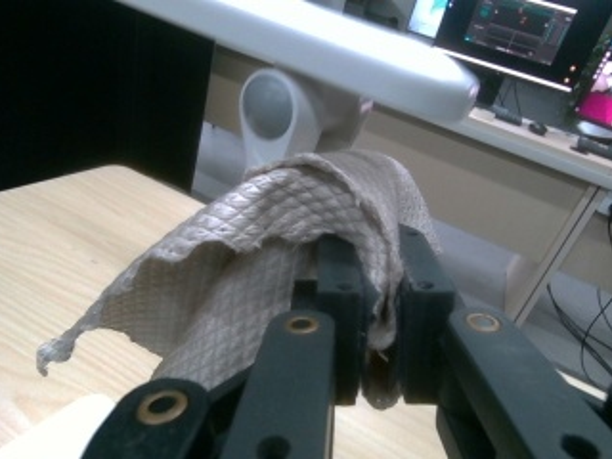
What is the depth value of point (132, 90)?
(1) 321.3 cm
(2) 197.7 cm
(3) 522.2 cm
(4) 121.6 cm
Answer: (4) 121.6 cm
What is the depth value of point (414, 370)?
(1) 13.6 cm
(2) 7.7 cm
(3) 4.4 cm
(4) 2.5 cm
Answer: (2) 7.7 cm
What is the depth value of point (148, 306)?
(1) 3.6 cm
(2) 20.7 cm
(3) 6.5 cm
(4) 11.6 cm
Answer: (4) 11.6 cm
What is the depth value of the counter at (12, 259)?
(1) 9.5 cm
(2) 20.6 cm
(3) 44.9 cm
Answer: (3) 44.9 cm
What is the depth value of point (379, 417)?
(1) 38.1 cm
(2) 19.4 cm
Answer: (1) 38.1 cm
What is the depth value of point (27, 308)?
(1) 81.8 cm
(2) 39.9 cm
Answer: (2) 39.9 cm
